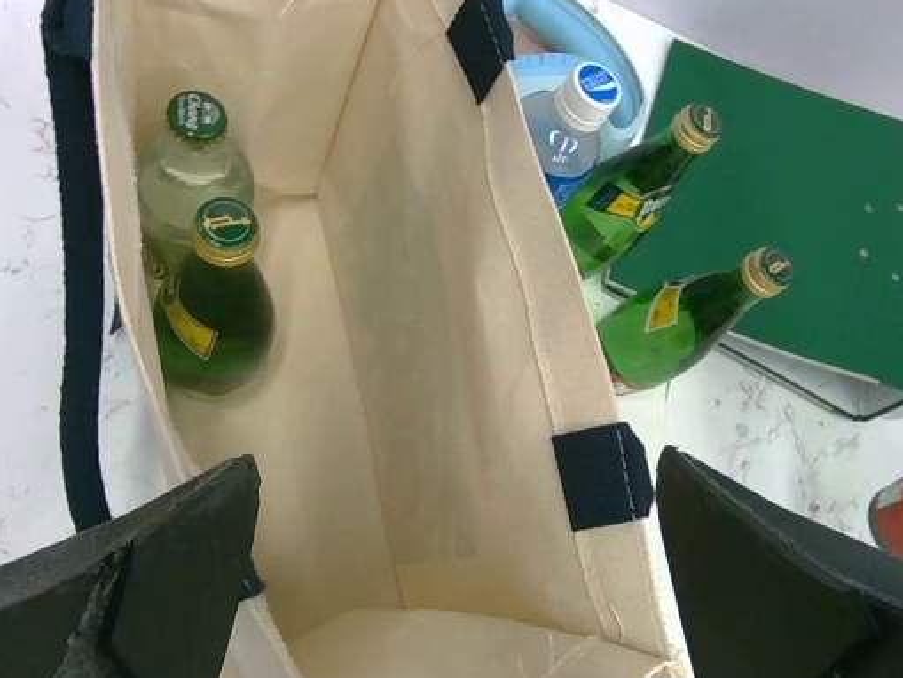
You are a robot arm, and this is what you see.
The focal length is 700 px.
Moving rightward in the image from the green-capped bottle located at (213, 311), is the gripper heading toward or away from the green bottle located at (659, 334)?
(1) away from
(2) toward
(2) toward

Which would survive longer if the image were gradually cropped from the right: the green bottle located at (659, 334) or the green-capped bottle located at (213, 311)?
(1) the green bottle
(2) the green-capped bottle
(2) the green-capped bottle

